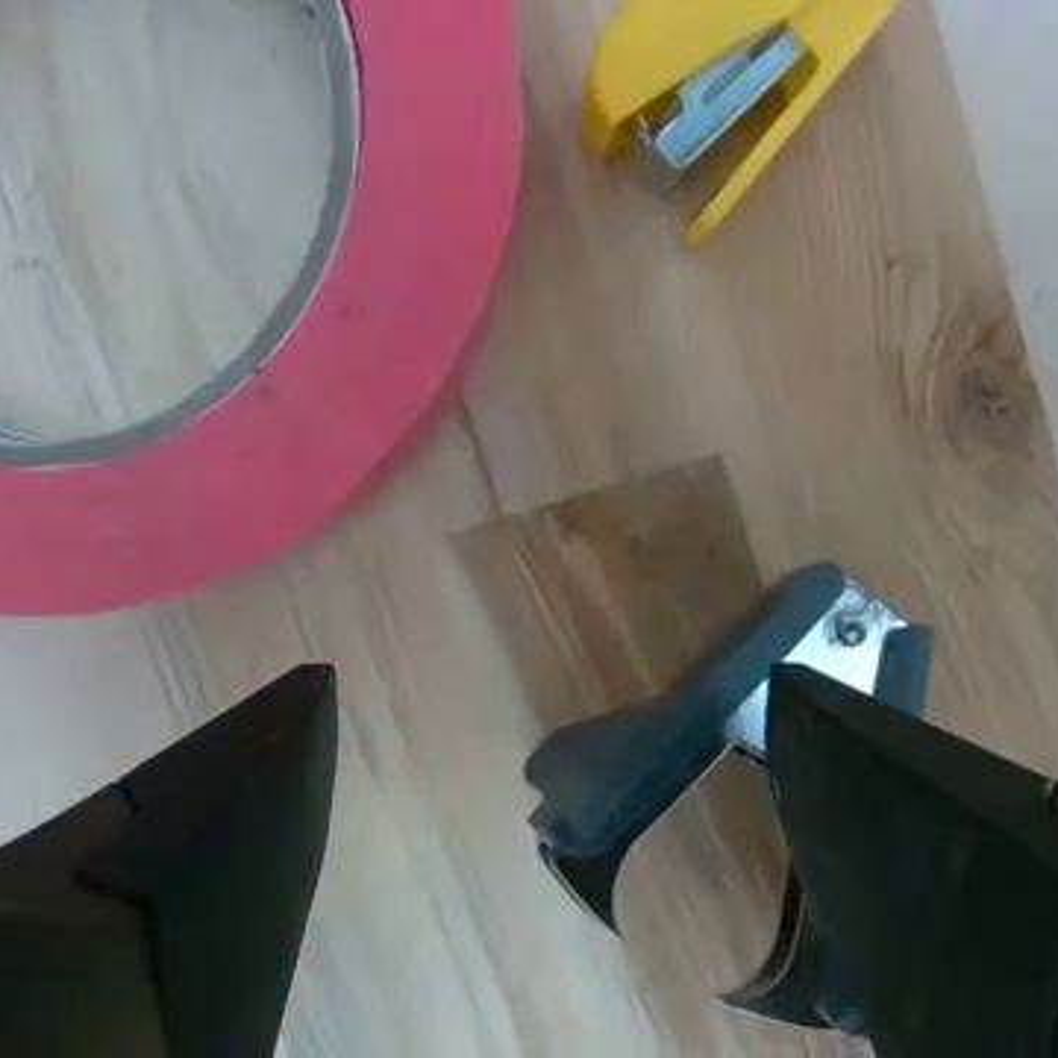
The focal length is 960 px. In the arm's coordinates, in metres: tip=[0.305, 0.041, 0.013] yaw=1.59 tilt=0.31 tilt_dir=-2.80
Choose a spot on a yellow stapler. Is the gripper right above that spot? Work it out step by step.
Yellow stapler: pixel (727, 98)
Spot straight below the gripper: (561, 660)
Offset right in the picture ≈ 0.020 m
Offset up in the picture ≈ 0.072 m
Picture right, in the arm's axes = (cos(yaw), sin(yaw)) = (cos(1.59), sin(1.59)) = (-0.019, 1.000)
Picture up, in the arm's axes = (-sin(yaw), cos(yaw)) = (-1.000, -0.019)
Move = offset right × picture right + offset up × picture up = 0.020 × (-0.019, 1.000) + 0.072 × (-1.000, -0.019) = (-0.072, 0.019) m
Target = tip + move = (0.305, 0.041) + (-0.072, 0.019) = (0.233, 0.060) m
Distance to move = √((-0.072)² + 0.019²) = 0.074 m
Lined up (within 0.02 m)? 0.074 ≥ 0.02, so no
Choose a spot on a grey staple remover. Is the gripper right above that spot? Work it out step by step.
Grey staple remover: pixel (662, 753)
Spot straight below the gripper: (561, 660)
Offset right in the picture ≈ 0.013 m
Offset up in the picture ≈ -0.007 m
Picture right, in the arm's axes = (cos(yaw), sin(yaw)) = (cos(1.59), sin(1.59)) = (-0.019, 1.000)
Picture up, in the arm's axes = (-sin(yaw), cos(yaw)) = (-1.000, -0.019)
Move = offset right × picture right + offset up × picture up = 0.013 × (-0.019, 1.000) + (-0.007) × (-1.000, -0.019) = (0.007, 0.013) m
Target = tip + move = (0.305, 0.041) + (0.007, 0.013) = (0.312, 0.054) m
Distance to move = √(0.007² + 0.013²) = 0.015 m
Lined up (within 0.02 m)? 0.015 < 0.02, so yes
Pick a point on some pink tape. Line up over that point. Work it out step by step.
Pink tape: pixel (57, 280)
Spot straight below the gripper: (561, 660)
Offset right in the picture ≈ -0.072 m
Offset up in the picture ≈ 0.054 m
Picture right, in the arm's axes = (cos(yaw), sin(yaw)) = (cos(1.59), sin(1.59)) = (-0.019, 1.000)
Picture up, in the arm's axes = (-sin(yaw), cos(yaw)) = (-1.000, -0.019)
Move = offset right × picture right + offset up × picture up = -0.072 × (-0.019, 1.000) + 0.054 × (-1.000, -0.019) = (-0.053, -0.073) m
Target = tip + move = (0.305, 0.041) + (-0.053, -0.073) = (0.252, -0.032) m
Distance to move = √((-0.053)² + (-0.073)²) = 0.090 m
Lined up before moving (within 0.02 m)? 0.090 ≥ 0.02, so no
